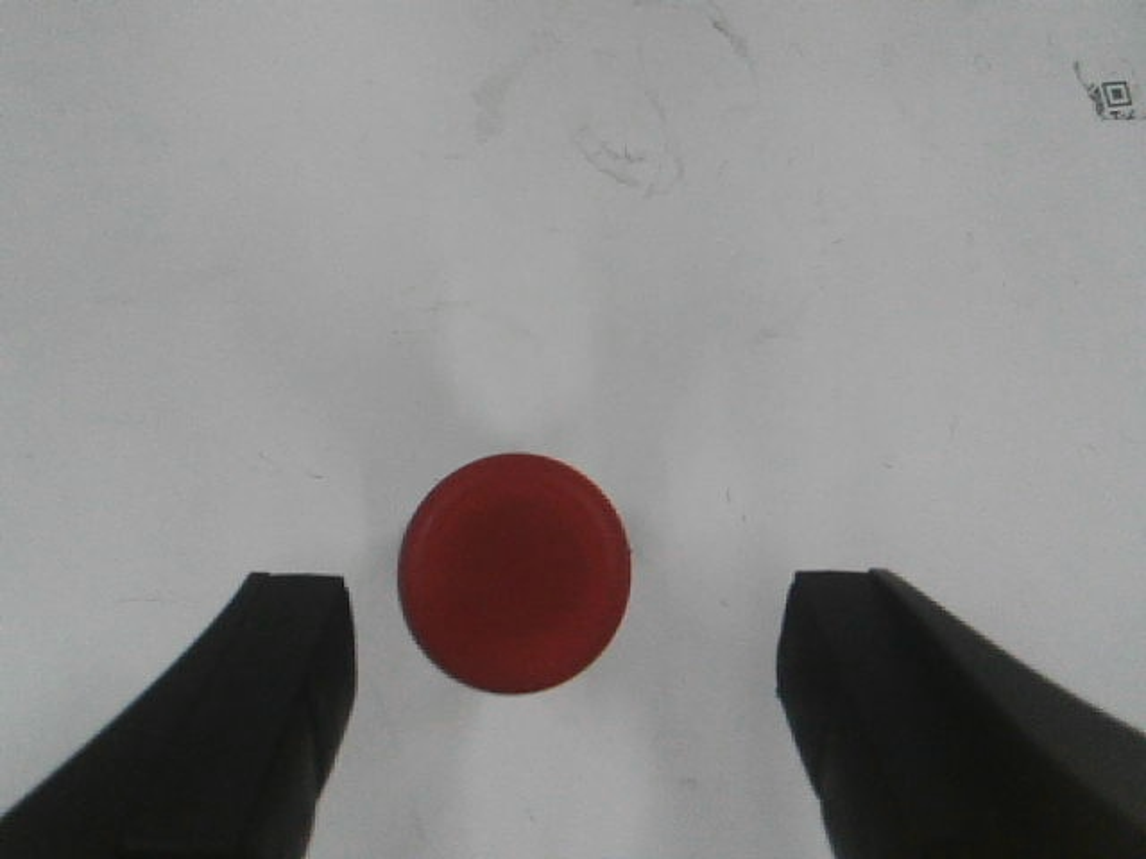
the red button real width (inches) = 1.5
